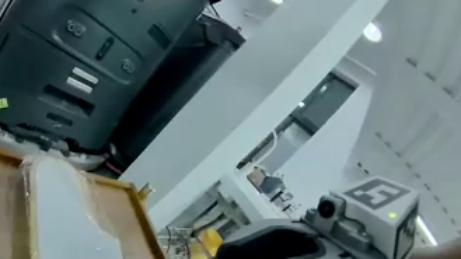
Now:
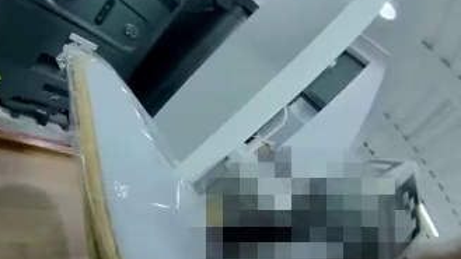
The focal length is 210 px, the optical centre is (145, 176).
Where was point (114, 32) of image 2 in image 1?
[113, 67]
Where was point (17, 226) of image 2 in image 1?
[29, 233]
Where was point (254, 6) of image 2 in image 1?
[241, 40]
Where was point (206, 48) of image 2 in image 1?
[198, 80]
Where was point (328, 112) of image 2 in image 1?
[320, 136]
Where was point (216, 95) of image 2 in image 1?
[206, 124]
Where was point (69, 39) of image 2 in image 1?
[72, 73]
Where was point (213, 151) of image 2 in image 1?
[204, 177]
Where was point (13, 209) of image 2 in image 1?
[25, 218]
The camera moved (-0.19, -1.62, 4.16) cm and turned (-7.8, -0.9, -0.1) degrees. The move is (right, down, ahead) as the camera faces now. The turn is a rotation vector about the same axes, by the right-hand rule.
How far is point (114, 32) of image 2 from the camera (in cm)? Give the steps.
In image 1: (113, 67)
Lens distortion: too large to triangulate
Depth ≈ 59.1 cm
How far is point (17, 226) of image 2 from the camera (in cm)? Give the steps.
In image 1: (29, 233)
Lens distortion: too large to triangulate
Depth ≈ 19.8 cm
